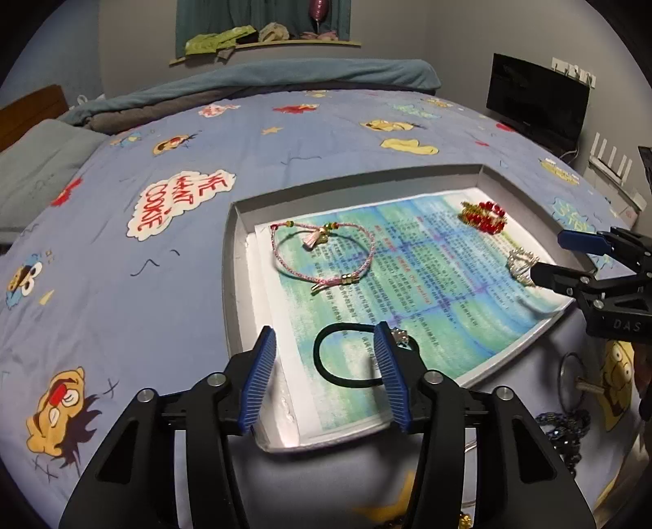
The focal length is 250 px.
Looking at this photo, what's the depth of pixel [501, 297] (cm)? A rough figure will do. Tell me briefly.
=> Approximately 16 centimetres.
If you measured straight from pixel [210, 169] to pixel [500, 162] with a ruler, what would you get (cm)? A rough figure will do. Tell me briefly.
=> I'd say 51 centimetres.
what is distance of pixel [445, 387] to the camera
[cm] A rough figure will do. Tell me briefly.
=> It's about 7 centimetres away.
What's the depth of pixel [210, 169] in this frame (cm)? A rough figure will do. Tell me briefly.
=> Roughly 32 centimetres from the viewpoint.
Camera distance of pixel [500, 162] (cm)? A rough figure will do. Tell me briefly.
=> Around 36 centimetres.
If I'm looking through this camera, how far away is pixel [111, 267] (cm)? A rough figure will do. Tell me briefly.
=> It's 19 centimetres away.
